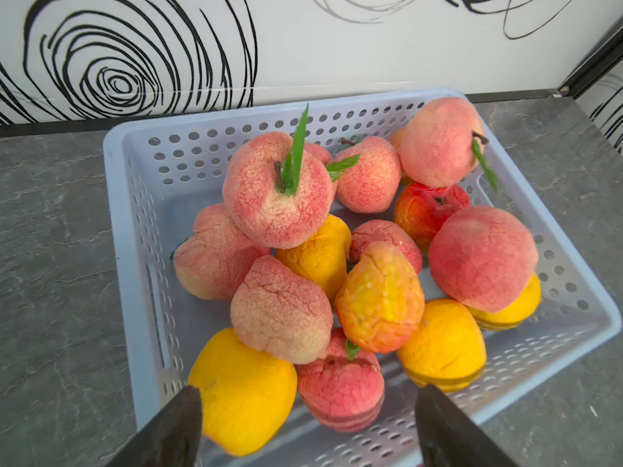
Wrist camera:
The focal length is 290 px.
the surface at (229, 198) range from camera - 182mm
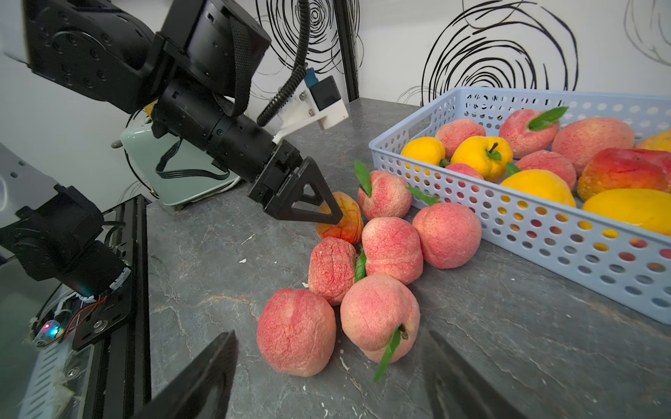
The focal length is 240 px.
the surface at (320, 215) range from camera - 255mm
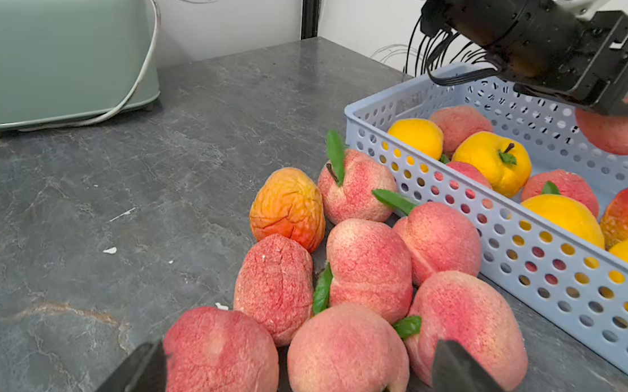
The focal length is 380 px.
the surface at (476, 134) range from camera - 410mm
